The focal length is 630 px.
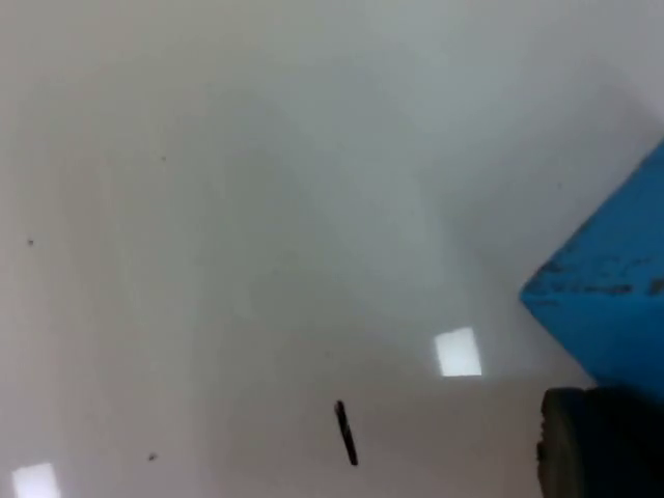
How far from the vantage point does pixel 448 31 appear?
136 millimetres

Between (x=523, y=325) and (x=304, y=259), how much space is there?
4.8 centimetres

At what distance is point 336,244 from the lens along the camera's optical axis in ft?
0.428

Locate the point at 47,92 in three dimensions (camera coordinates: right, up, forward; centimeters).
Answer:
(-5.7, 3.3, 12.6)

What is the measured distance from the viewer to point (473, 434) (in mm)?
131

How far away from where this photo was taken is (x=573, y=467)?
0.094m

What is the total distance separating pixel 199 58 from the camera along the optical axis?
13.0 centimetres

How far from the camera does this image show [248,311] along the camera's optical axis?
0.419 feet

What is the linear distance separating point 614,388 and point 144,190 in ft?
0.320

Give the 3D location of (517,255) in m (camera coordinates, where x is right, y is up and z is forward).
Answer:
(0.038, 0.001, 0.135)

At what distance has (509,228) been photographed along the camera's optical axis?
0.135 metres

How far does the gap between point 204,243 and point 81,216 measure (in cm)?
2.4

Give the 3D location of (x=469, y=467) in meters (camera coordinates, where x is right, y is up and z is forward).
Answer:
(0.027, -0.042, 0.131)

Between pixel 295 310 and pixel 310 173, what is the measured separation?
0.093 feet

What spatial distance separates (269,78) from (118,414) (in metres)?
0.073

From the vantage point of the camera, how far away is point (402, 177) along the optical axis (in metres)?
0.133

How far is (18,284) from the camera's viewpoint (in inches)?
4.85
